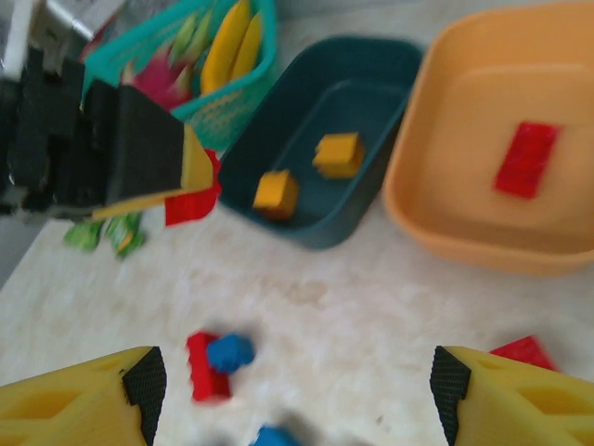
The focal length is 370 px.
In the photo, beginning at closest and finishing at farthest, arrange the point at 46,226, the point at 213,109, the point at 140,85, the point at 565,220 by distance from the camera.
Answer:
1. the point at 565,220
2. the point at 213,109
3. the point at 140,85
4. the point at 46,226

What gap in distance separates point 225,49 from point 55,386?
51.8 centimetres

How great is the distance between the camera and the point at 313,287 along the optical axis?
0.358 m

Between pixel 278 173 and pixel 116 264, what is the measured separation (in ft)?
0.839

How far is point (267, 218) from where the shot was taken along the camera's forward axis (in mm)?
413

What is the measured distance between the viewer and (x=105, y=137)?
0.168 m

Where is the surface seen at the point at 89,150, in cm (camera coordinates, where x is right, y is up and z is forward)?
(-9.4, 3.5, 16.5)

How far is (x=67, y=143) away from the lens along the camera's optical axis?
0.516 feet

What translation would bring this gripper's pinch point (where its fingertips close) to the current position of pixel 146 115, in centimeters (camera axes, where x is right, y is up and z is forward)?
(-7.4, 8.9, 8.4)

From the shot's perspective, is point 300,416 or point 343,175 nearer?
point 300,416

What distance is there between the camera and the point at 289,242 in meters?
0.394

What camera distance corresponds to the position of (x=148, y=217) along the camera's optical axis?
1.674 feet

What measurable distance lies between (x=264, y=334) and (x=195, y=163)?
211mm

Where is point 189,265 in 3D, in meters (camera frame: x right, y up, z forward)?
(-0.129, -0.046, 0.437)

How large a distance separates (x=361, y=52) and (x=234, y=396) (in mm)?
386

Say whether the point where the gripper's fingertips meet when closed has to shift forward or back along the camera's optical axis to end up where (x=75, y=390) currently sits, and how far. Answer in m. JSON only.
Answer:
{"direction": "back", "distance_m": 0.025}

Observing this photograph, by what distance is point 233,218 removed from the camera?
0.443 m

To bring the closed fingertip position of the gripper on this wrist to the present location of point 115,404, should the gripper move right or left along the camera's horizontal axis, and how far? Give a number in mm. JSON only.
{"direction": "left", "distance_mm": 36}

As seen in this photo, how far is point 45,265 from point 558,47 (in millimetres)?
704

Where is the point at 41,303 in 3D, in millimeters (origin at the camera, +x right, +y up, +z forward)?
(-367, -110, 518)

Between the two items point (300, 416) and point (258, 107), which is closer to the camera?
point (300, 416)

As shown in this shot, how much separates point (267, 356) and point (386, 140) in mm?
227

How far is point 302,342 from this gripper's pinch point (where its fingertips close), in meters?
0.253

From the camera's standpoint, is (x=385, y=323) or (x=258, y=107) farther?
(x=258, y=107)

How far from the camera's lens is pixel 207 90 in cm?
48.4

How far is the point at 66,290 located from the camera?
1.672ft

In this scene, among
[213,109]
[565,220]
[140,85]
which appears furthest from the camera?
[140,85]
